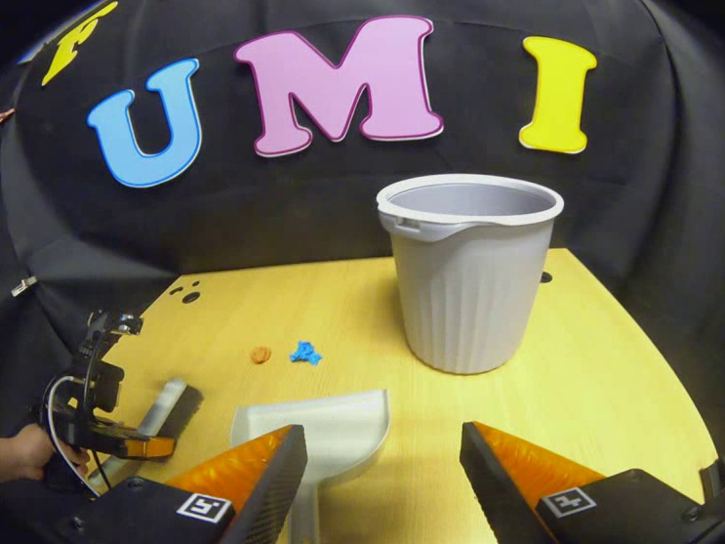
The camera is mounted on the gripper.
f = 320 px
greater camera distance (point (242, 112), the white ribbed garbage bin at (470, 268)) - Point (242, 112).
3D dist the dustpan at (330, 434) to the white ribbed garbage bin at (470, 268) - 28.9 centimeters.
closer to viewer point (259, 506) vs the broom at (168, 409) - Point (259, 506).
depth to point (188, 445) - 34.0 centimeters.
